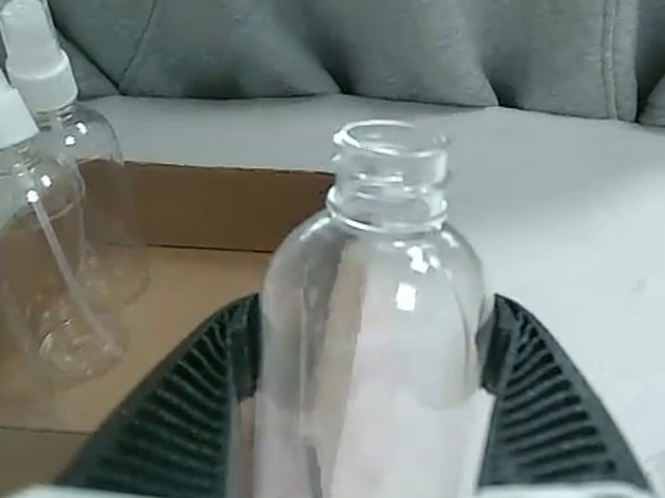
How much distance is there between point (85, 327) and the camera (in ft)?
1.000

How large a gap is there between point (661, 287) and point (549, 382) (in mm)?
274

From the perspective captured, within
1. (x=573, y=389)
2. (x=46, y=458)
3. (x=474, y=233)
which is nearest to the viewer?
(x=573, y=389)

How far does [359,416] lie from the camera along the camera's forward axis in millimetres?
124

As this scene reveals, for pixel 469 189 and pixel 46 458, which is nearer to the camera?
pixel 46 458

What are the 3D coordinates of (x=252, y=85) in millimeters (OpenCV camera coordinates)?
(-60, -123, 488)

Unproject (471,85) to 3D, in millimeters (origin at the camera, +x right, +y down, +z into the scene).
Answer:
(100, -117, 456)

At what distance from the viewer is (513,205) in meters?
0.402

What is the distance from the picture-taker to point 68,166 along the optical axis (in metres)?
0.273

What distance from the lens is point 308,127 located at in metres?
0.474

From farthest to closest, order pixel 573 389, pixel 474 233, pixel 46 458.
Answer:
1. pixel 474 233
2. pixel 46 458
3. pixel 573 389

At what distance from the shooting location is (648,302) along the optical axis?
0.328 meters

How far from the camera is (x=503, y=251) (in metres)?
0.368

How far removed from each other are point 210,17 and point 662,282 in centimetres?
32.5

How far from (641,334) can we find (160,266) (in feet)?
0.819

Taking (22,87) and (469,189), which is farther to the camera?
(469,189)

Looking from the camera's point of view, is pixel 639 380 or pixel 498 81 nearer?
pixel 639 380

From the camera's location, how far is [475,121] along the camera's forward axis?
47.6 centimetres

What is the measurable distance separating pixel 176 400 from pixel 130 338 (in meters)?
0.228

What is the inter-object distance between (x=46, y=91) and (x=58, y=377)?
4.94 inches

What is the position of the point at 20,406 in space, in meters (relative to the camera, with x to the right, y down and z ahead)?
(-0.130, 0.066, 0.287)

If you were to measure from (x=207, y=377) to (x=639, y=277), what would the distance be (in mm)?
302

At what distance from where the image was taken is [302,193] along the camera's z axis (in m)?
0.332
